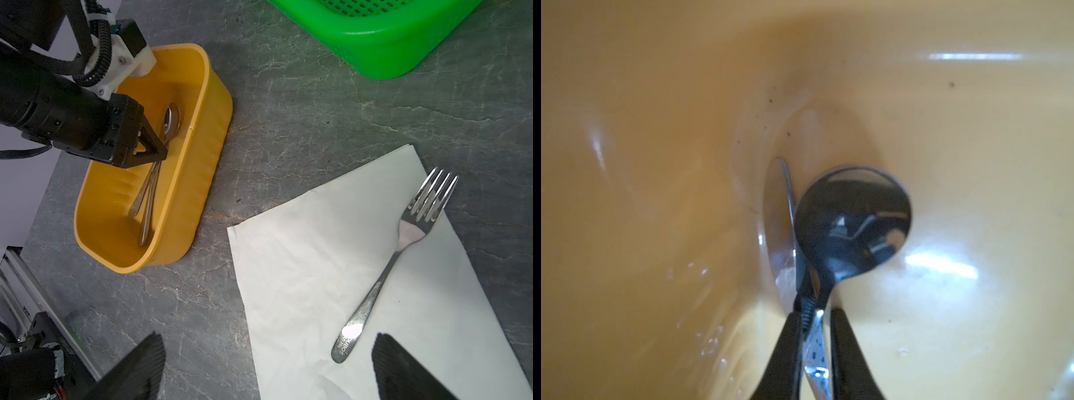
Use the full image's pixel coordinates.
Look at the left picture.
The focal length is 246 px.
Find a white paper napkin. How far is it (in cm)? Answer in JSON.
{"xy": [311, 270], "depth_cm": 22.8}
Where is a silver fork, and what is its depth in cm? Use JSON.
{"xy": [401, 240], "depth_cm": 19.9}
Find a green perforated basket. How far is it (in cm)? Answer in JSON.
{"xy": [380, 55], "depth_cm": 18.7}
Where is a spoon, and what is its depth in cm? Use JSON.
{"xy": [171, 119], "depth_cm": 34.6}
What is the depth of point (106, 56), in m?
0.229
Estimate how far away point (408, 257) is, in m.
0.195
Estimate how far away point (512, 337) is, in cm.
16.3
